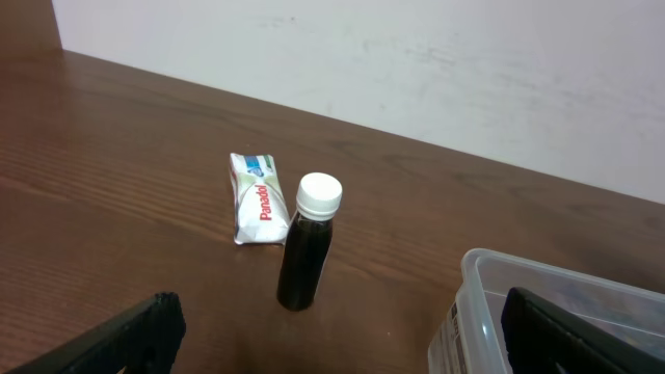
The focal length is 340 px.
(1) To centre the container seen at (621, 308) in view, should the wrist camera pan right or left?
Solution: Right.
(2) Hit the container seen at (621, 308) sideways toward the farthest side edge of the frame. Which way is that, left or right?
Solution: Left.
